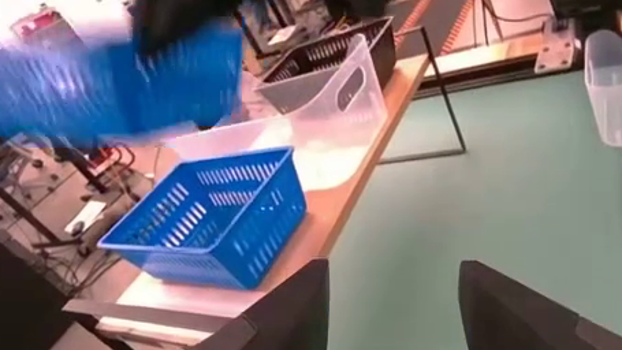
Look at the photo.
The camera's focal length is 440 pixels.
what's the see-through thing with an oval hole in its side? it's a clear plastic bin with an oval handle hole.
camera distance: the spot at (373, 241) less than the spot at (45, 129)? nope
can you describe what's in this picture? a robot gripper's dark fingers are in front of a pale green surface, with blue, clear and dark plastic baskets along a wooden ledge and a cluttered floor with cables behind.
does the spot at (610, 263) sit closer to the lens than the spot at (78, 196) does yep
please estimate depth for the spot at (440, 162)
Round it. 59 cm
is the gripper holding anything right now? no, there's nothing between the dark fingers at the bottom.
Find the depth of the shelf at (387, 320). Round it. 43 cm
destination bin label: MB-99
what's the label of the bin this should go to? it should go to the bin labelled MB-99.
